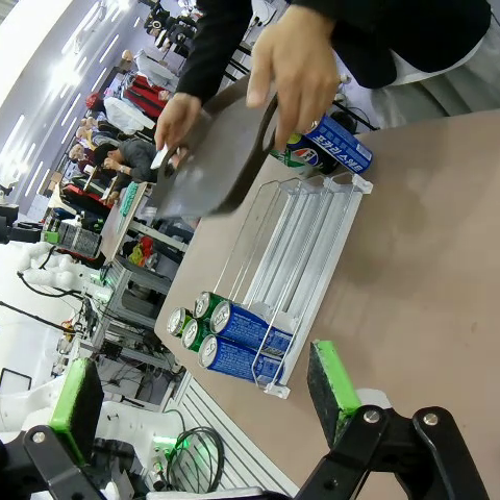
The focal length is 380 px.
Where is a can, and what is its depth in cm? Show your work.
Pixel: (221, 354)
Edge pixels: (235, 376), (245, 347)
Span in the image = √((245 − 235)² + (376 − 347)²) = 31 px
True span ≈ 4.8 cm
Depth = focal length × true span / span in the image = 380 × 4.8 / 31 = 58.8 cm
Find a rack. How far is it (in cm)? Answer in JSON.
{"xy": [278, 270], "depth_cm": 72.0}
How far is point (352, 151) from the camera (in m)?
0.602
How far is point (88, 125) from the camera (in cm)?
432.1
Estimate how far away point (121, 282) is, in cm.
250.9
